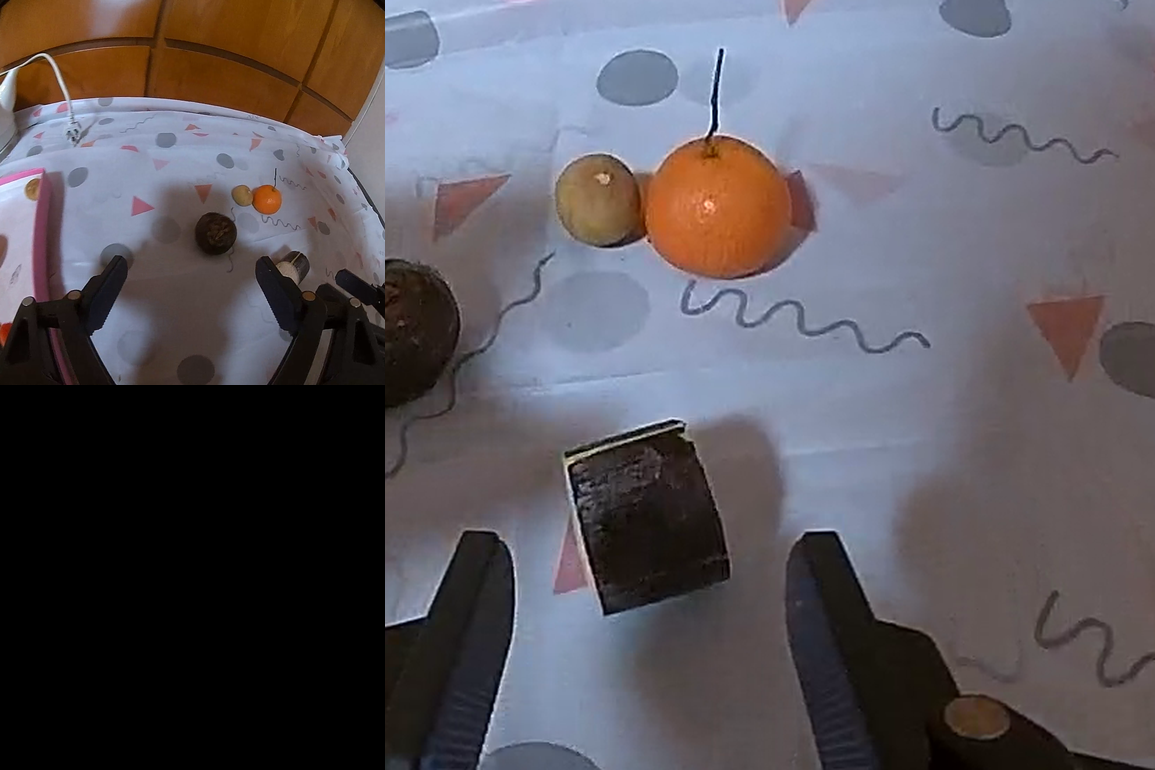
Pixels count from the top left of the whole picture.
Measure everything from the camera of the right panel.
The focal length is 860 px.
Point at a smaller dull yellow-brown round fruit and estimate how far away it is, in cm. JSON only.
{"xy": [598, 199], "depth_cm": 24.6}
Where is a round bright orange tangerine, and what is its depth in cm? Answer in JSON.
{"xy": [717, 206], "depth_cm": 22.7}
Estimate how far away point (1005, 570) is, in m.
0.17
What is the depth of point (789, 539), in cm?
18.5
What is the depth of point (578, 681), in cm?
16.6
